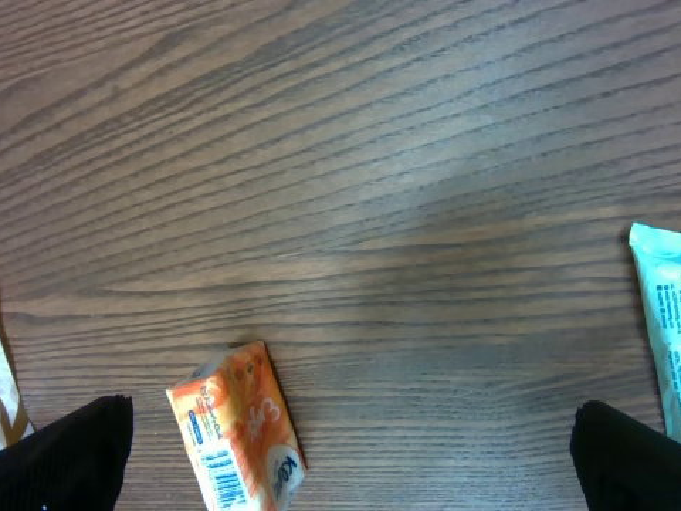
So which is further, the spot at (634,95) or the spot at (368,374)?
Probably the spot at (368,374).
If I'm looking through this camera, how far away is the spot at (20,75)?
The depth is 252 millimeters.
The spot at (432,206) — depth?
It's 206 millimeters away.
